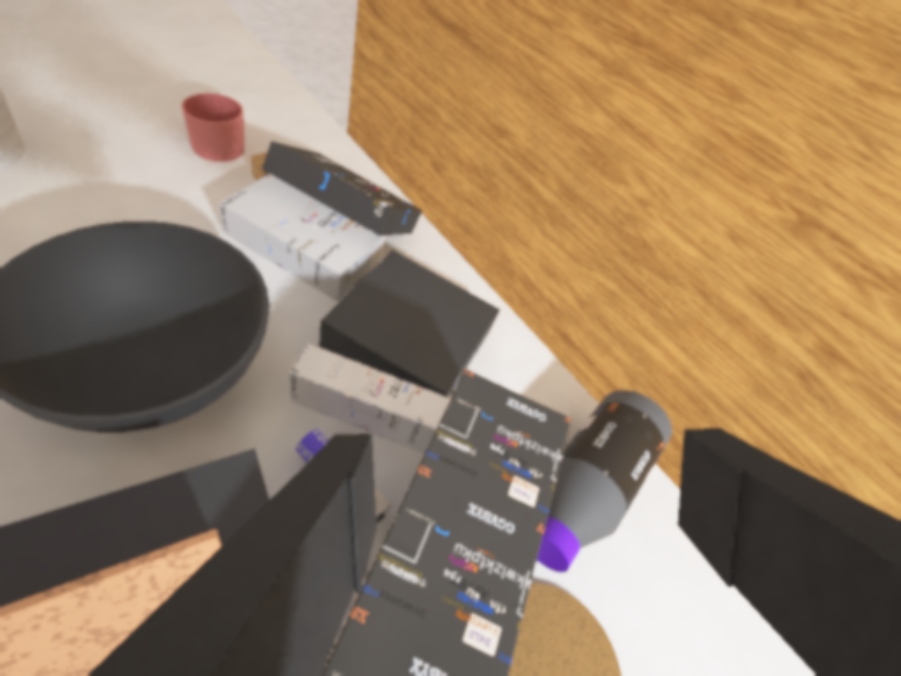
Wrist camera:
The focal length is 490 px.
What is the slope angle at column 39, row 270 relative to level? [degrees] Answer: 76°
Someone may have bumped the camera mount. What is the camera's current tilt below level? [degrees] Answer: 49°
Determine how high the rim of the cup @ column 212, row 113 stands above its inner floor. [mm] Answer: 32 mm
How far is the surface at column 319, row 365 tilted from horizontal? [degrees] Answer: 0°
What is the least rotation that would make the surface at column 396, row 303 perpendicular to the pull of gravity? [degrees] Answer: 0°
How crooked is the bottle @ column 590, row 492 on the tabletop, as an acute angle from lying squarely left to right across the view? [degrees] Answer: 50°
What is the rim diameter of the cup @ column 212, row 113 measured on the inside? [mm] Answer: 47 mm
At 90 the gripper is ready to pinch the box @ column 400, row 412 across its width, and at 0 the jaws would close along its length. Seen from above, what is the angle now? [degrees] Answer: 17°
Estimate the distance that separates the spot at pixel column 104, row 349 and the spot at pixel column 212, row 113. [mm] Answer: 265 mm
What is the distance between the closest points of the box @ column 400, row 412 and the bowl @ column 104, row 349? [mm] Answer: 22 mm
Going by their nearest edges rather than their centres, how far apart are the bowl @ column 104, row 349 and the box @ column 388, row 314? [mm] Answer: 37 mm
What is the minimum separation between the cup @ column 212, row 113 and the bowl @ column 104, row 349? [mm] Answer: 154 mm
